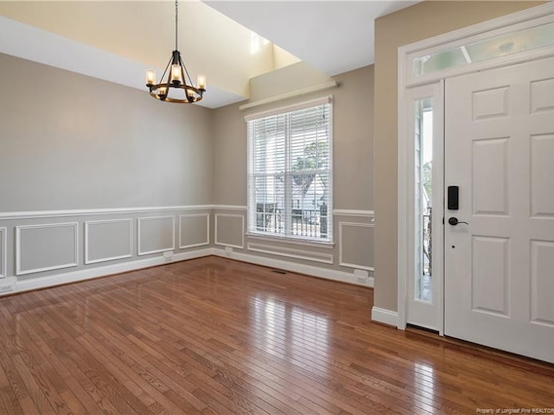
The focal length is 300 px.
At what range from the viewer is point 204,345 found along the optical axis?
2450 millimetres

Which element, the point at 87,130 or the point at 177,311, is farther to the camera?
the point at 87,130

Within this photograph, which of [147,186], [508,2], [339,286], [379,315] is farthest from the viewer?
[147,186]

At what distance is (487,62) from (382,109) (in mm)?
827

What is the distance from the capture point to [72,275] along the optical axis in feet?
13.6

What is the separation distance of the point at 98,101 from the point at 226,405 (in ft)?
14.4

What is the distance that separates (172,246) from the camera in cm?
535

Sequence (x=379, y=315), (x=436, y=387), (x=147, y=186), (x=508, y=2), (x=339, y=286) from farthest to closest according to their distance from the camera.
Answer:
(x=147, y=186), (x=339, y=286), (x=379, y=315), (x=508, y=2), (x=436, y=387)

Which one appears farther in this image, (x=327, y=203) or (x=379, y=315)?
(x=327, y=203)

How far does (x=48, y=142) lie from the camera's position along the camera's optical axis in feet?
12.8

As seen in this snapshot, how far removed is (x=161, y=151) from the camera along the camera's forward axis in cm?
516

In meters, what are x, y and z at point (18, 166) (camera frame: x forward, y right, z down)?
(3.67, -3.22, -0.52)

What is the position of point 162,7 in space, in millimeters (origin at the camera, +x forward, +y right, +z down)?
(4030, -1551, -2704)

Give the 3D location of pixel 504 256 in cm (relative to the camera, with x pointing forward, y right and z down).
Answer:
(235, 173, 38)

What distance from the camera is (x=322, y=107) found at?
444cm

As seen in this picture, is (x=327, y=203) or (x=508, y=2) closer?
(x=508, y=2)

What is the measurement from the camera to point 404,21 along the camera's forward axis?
2.72 meters

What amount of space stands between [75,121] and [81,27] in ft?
4.34

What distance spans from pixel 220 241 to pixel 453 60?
4654 millimetres

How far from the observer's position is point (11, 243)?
3.63 metres

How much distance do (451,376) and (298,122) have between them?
3.72 meters

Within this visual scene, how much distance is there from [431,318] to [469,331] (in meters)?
0.28

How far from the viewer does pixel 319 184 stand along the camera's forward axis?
14.9 feet
